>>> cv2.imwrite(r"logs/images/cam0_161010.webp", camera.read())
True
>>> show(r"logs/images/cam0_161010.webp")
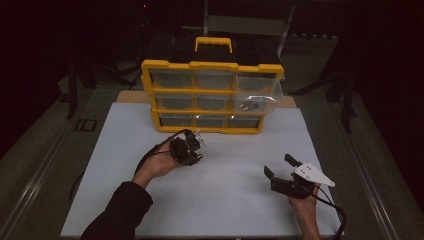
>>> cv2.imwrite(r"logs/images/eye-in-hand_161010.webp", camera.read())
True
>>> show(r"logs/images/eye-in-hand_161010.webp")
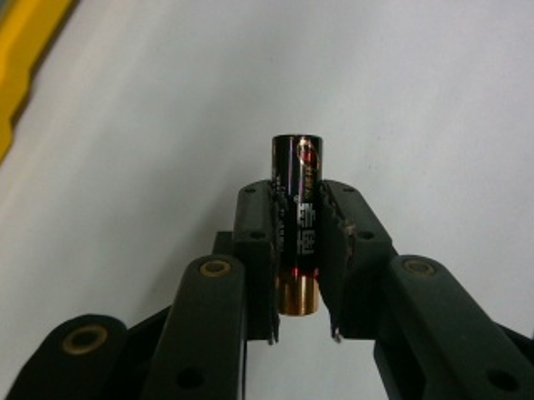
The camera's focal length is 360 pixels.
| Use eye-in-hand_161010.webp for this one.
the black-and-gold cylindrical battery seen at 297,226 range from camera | 91 mm |
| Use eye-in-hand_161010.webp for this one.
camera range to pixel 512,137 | 158 mm |
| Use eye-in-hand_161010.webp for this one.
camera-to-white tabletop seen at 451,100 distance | 162 mm |
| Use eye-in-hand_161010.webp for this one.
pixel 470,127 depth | 160 mm |
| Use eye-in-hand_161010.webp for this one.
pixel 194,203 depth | 163 mm |
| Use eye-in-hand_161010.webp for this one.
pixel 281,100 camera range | 166 mm |
